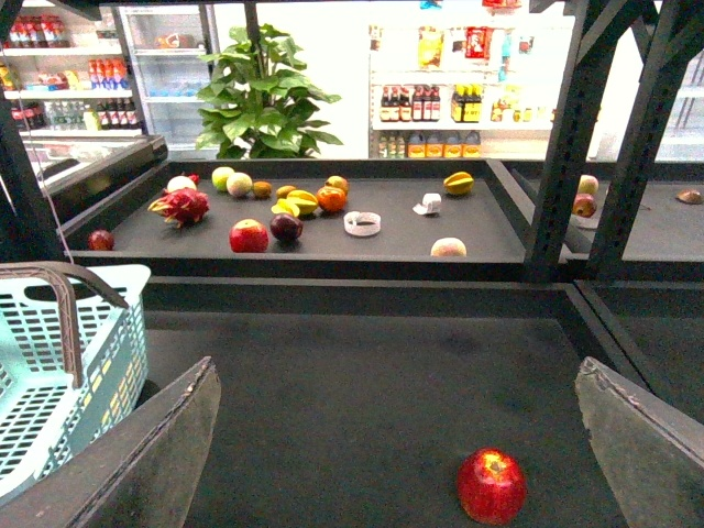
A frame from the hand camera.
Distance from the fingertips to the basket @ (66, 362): 44.8 cm.
